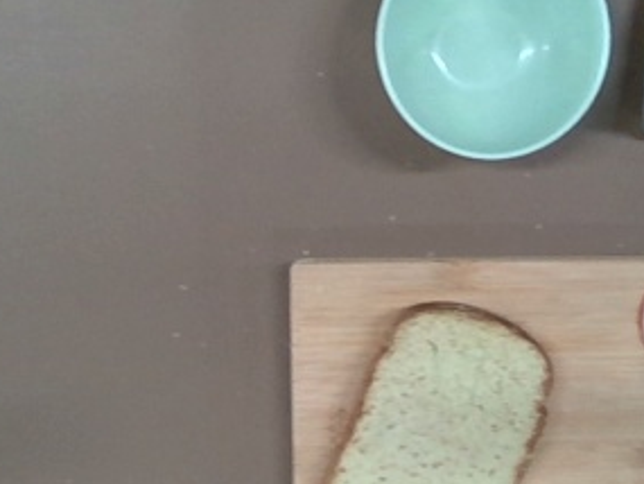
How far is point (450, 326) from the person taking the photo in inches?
19.48

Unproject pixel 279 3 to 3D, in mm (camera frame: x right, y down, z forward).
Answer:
(-24, -135, 498)

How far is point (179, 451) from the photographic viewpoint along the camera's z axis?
54.0cm

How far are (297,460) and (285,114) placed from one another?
20.6 centimetres

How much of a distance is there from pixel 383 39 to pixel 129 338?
0.760 ft

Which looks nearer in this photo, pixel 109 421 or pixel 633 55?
pixel 633 55

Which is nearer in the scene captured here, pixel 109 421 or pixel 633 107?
pixel 633 107

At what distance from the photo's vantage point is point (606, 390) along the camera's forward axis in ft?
1.69

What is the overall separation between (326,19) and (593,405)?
277 millimetres

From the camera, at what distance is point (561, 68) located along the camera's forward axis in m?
0.47

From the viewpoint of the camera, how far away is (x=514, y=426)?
19.72 inches

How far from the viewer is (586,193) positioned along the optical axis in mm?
510

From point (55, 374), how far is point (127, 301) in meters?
0.06

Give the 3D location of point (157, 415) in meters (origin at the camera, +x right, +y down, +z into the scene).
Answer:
(-0.100, 0.105, 0.537)

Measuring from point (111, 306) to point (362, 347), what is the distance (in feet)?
0.50

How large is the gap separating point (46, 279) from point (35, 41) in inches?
5.40

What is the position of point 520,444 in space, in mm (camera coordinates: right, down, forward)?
(117, 118, 504)

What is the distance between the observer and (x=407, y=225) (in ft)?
1.69

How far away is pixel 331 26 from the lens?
0.50m

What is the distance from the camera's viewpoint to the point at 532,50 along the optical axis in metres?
0.48
